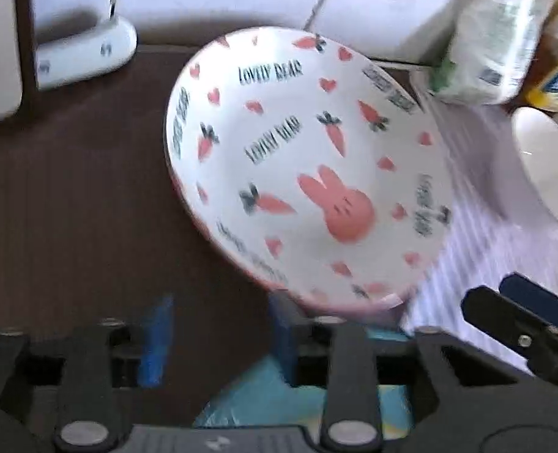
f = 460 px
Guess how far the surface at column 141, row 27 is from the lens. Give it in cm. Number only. 33.3
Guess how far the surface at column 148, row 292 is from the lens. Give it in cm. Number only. 27.3
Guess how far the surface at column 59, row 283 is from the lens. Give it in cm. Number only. 25.4
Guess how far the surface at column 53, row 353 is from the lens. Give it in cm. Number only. 8.7
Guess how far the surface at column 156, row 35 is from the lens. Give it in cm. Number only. 34.7
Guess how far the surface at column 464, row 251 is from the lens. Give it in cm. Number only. 38.9
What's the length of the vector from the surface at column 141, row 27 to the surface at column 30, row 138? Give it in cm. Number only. 12.7
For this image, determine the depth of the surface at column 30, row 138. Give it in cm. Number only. 28.4
